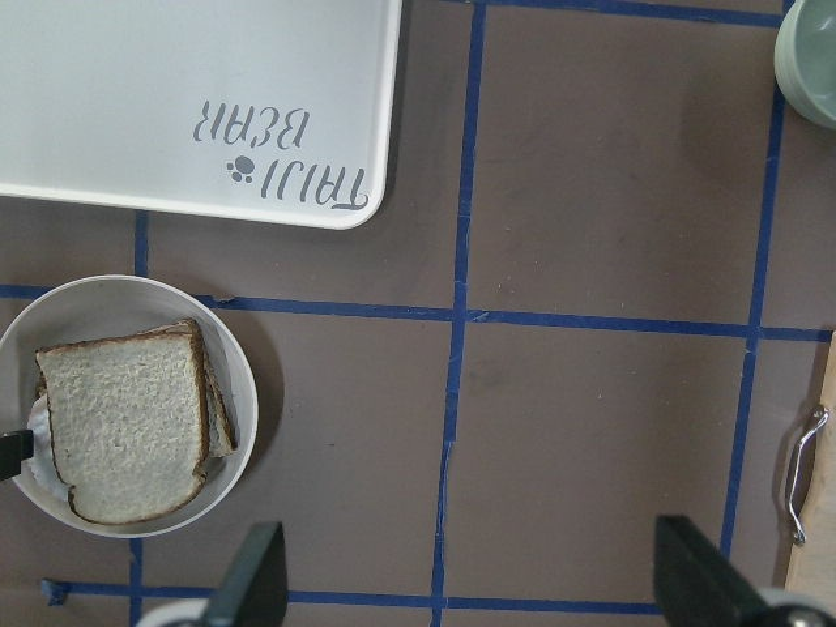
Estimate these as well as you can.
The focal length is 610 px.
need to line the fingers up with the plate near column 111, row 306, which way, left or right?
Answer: left
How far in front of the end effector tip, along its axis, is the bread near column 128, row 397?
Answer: roughly 27.9 cm
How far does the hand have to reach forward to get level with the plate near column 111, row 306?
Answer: roughly 29.9 cm
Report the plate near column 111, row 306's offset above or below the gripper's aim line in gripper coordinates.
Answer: up 3.0 cm
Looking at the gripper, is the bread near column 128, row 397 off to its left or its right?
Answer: left
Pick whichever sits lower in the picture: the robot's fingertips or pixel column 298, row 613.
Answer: pixel column 298, row 613
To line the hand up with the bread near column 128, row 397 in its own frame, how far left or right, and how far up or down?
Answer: left 22.5 cm and down 3.5 cm
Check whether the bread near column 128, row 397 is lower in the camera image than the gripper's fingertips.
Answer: no
